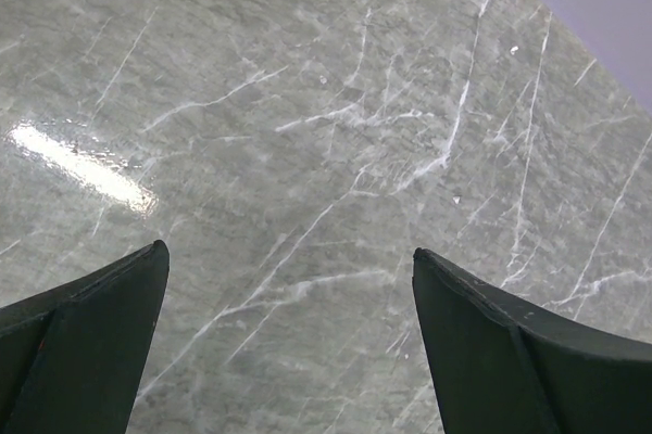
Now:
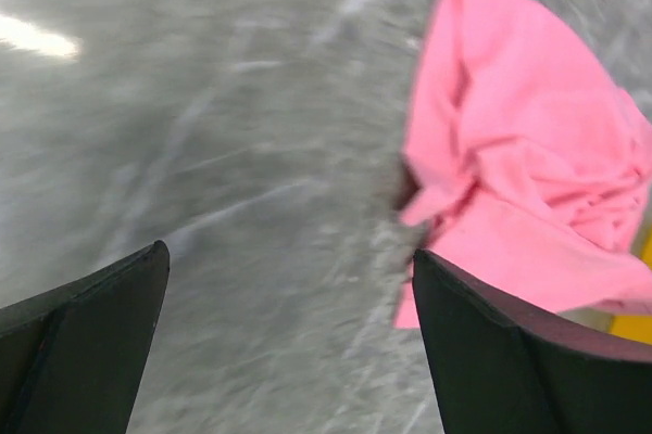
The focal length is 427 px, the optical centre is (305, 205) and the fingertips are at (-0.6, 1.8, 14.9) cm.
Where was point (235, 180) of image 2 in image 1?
[340, 259]
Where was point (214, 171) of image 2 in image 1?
[329, 250]
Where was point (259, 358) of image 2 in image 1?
[332, 400]
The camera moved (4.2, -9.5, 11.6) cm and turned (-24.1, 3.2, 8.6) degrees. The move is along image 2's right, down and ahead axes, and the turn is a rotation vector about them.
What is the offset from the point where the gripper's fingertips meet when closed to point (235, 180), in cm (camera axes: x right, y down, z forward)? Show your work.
In image 1: (340, 259)
Lens distortion: small
Corrected for the turn = (340, 259) rotated by (24.1, -3.2, -8.6) degrees = (311, 72)
Disparity in y = 72 - 180 = -108 px
Pixels from centre = 72 - 205 = -133 px
Depth = (focal length × move down - pixels from centre × move ahead) / disparity = (427 × (-9.5) - (-133) × 11.6) / (-108) = (-4056.5 - (-1542.8)) / (-108) = -2513.7 / (-108) = 23.3 cm
Right of the camera = (x - centre x) × depth / focal length = (235 - 305) × 23.3 / 427 = -3.8 cm
Down from the camera = (y - centre y) × depth / focal length = (180 - 205) × 23.3 / 427 = -1.4 cm
Offset = (right, down, depth) - fingertips = (-3.8, -1.4, 23.3) - (-0.6, 1.8, 14.9) = (-3.2, -3.2, 8.4) cm
Would the fingertips close on that exact spot? no
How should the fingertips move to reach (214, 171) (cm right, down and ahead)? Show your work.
In image 1: (329, 250)
Lens distortion: small
Corrected for the turn = (329, 250) rotated by (24.1, -3.2, -8.6) degrees = (298, 64)
Disparity in y = 64 - 171 = -107 px
Pixels from centre = 64 - 205 = -141 px
Depth = (focal length × move down - pixels from centre × move ahead) / disparity = (427 × (-9.5) - (-141) × 11.6) / (-107) = (-4056.5 - (-1635.6)) / (-107) = -2420.9 / (-107) = 22.6 cm
Right of the camera = (x - centre x) × depth / focal length = (214 - 305) × 22.6 / 427 = -4.8 cm
Down from the camera = (y - centre y) × depth / focal length = (171 - 205) × 22.6 / 427 = -1.8 cm
Offset = (right, down, depth) - fingertips = (-4.8, -1.8, 22.6) - (-0.6, 1.8, 14.9) = (-4.2, -3.6, 7.7) cm
Would the fingertips close on that exact spot? no
